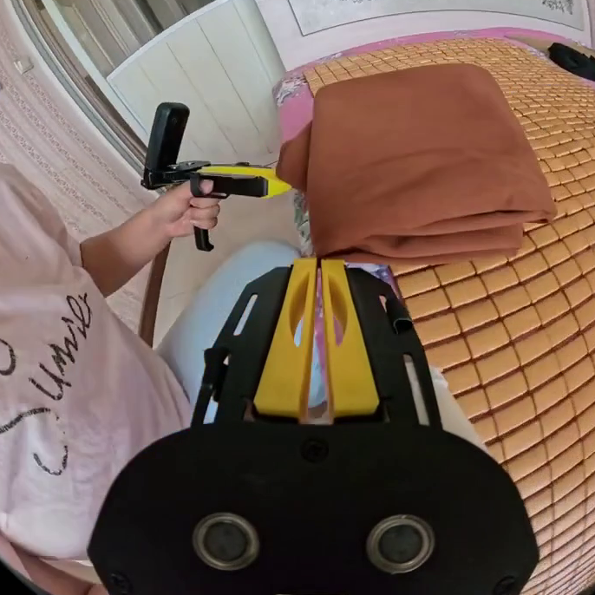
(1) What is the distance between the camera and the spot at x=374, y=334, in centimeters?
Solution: Roughly 7.9 cm from the viewpoint.
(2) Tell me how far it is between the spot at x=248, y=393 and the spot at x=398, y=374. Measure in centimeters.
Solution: Around 4.3 cm.
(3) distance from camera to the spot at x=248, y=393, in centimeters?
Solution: I'd estimate 6.6 cm.
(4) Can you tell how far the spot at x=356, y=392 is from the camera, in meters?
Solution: 0.065 m or so.
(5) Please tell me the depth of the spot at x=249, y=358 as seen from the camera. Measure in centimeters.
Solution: Its depth is about 7.4 cm.
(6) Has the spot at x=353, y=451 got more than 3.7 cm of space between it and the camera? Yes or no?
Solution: Yes.
